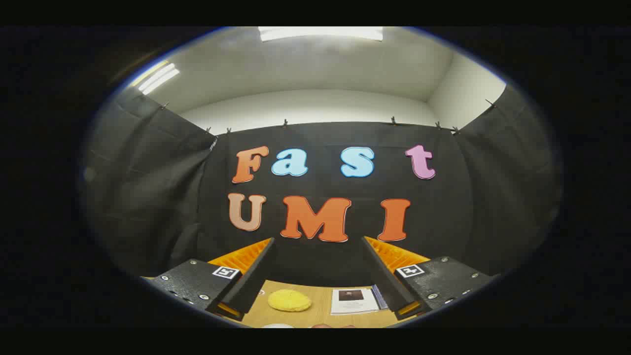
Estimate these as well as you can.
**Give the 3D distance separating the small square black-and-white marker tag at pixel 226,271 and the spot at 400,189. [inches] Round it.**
27

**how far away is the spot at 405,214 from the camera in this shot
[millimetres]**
550

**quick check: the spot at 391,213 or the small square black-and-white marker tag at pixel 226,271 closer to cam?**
small square black-and-white marker tag at pixel 226,271

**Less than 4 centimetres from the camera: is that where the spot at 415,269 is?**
Nope

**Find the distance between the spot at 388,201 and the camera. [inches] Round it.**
23

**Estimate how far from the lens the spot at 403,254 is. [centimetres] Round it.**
9

